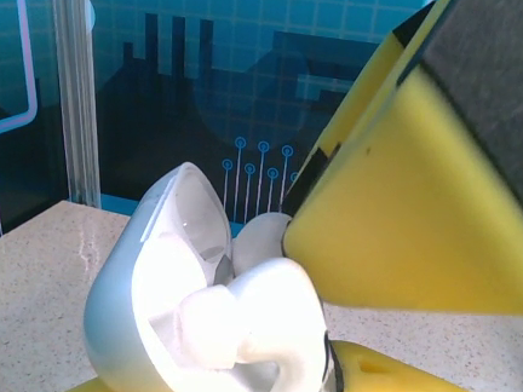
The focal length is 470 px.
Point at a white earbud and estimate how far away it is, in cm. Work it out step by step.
Pixel: (264, 317)
Opposite edges: (214, 368), (323, 321)
Size in the image = sqrt((323 - 214)**2 + (368 - 321)**2) = 119 px
True size ~ 1.8 cm
Depth = focal length * true size / size in the image = 470 * 1.8 / 119 = 7.1 cm
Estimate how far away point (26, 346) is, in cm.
47.6
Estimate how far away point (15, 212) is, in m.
0.69
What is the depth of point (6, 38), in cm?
61.4
